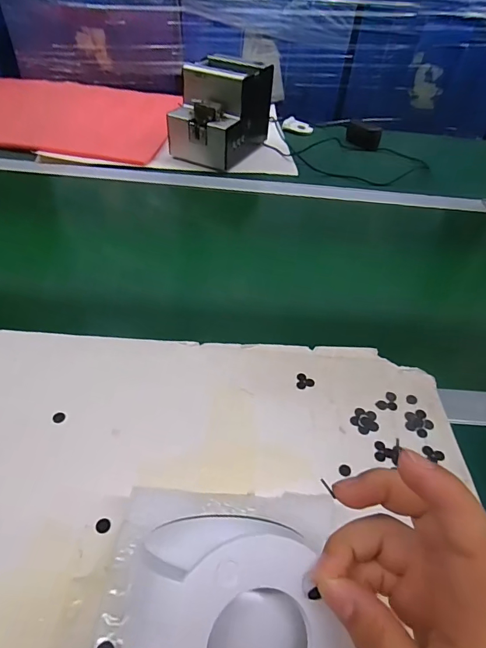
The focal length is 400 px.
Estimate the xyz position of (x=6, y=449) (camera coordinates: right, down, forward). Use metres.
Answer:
(-0.199, 0.106, 0.335)

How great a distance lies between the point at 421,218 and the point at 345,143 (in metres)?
0.447

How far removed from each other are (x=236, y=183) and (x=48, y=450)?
0.591m

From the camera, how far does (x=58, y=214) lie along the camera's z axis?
1.279m

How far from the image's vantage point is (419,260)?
49.57 inches

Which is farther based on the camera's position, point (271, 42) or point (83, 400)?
point (271, 42)

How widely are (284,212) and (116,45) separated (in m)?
0.603

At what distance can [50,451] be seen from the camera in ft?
1.107

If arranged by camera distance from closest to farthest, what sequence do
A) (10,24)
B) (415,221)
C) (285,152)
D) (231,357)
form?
(231,357)
(285,152)
(10,24)
(415,221)

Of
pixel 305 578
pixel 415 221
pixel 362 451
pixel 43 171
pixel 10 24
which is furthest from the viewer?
pixel 415 221

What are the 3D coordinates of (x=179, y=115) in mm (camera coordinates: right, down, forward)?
(-114, -377, 718)

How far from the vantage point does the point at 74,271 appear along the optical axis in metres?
1.391

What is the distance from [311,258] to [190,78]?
70.8 centimetres

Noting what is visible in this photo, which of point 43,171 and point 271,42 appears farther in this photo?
point 271,42

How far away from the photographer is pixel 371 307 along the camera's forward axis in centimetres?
134.7

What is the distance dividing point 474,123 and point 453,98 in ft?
0.294

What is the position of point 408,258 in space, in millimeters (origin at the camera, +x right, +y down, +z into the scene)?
(526, -209, 1269)

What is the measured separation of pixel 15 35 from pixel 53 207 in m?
0.451

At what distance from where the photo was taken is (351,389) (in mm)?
403

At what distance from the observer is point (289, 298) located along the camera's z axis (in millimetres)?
1348

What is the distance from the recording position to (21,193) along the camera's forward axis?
1.203 metres

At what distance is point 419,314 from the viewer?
1.312 meters

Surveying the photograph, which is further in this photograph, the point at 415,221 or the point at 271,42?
the point at 415,221
